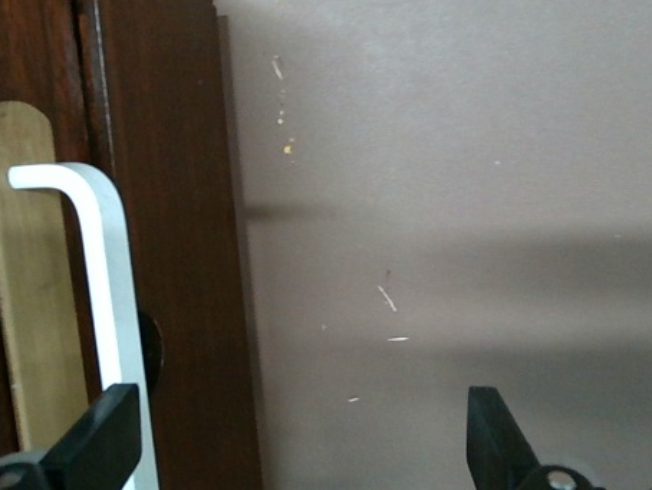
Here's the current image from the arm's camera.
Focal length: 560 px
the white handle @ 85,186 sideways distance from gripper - Left 68 mm.
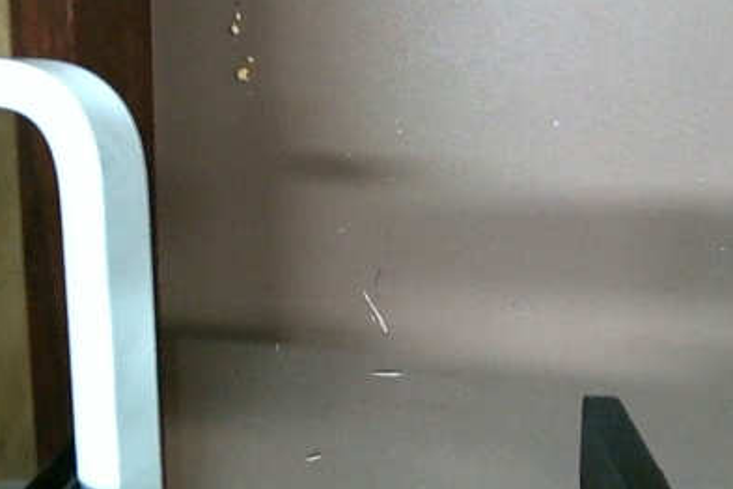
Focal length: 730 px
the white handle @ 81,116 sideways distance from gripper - Left 40 mm.
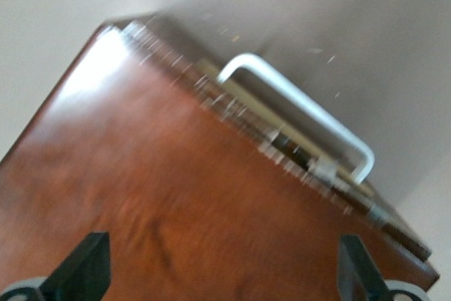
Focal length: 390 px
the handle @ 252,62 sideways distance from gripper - Right 12 mm.
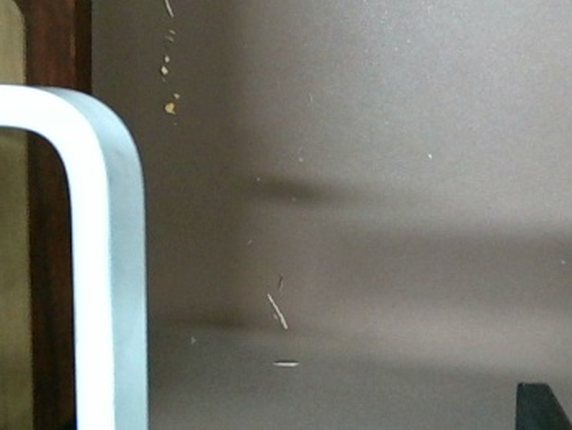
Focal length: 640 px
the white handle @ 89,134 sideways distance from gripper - Left 39 mm.
